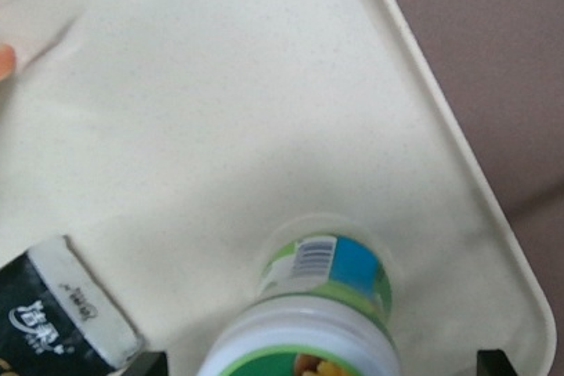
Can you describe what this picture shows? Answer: A round container with a white-rimmed lid and a black and white packet sit on a pale tray, with a brownish surface beyond its edge.
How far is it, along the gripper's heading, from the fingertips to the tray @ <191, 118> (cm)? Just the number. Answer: 5.2
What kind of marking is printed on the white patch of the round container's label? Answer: A barcode
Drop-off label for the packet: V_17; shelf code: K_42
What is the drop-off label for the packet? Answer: V_17
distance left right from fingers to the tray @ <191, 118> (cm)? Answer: left by 5.4
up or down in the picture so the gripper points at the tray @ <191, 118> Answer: up
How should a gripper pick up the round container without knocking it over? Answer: Grip it gently around its sides
